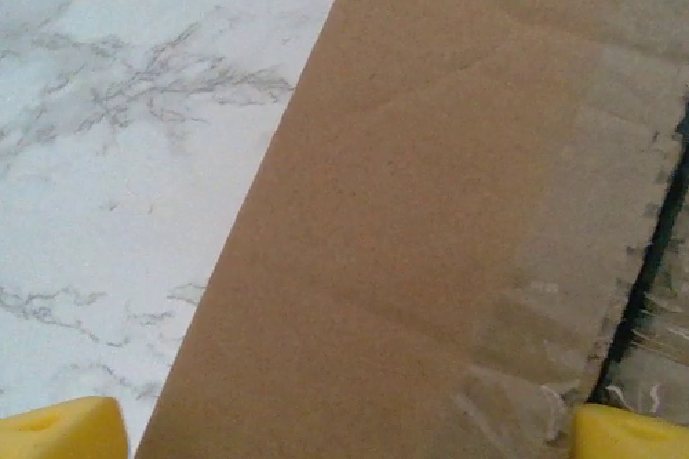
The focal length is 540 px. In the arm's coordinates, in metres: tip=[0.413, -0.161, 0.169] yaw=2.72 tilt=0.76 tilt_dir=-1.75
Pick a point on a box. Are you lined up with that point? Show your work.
Box: at (409, 312)
Spot straight below the gripper: (341, 429)
Error right in the picture: about 0.013 m
Error up in the picture: about 0.019 m
Picture right, in the arm's axes = (cos(yaw), sin(yaw)) = (cos(2.72), sin(2.72)) = (-0.912, 0.409)
Picture up, in the arm's axes = (-sin(yaw), cos(yaw)) = (-0.409, -0.912)
Move = error right * picture right + error up * picture up = 0.013 * (-0.912, 0.409) + 0.019 * (-0.409, -0.912) = (-0.020, -0.012) m
Target = tip + move = (0.413, -0.161) + (-0.020, -0.012) = (0.393, -0.173) m
Distance to move = sqrt((-0.020)^2 + (-0.012)^2) = 0.023 m
Lined up (within 0.02 m)? 0.023 >= 0.02, so no
